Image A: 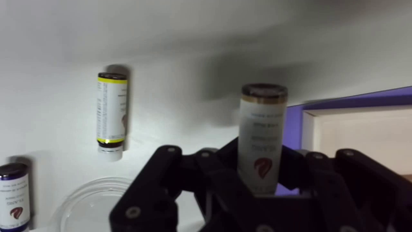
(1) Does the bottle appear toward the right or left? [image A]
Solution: left
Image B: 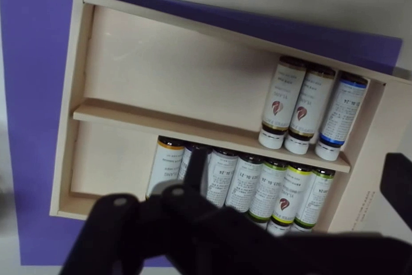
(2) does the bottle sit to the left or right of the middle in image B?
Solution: right
